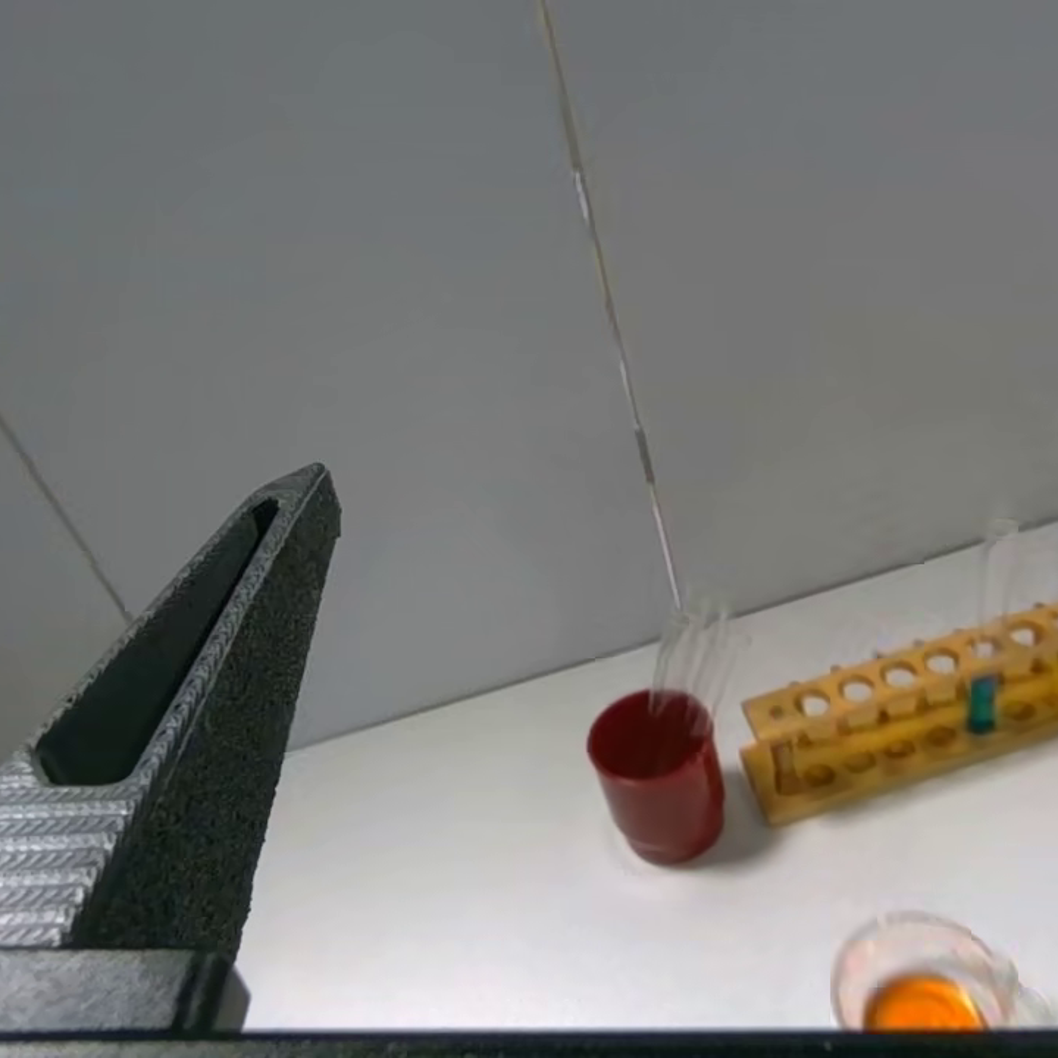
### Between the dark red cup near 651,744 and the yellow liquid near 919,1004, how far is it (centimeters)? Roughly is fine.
22

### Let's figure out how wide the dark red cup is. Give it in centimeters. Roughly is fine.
7

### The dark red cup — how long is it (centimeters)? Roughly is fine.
11

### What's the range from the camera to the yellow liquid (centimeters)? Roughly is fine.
51

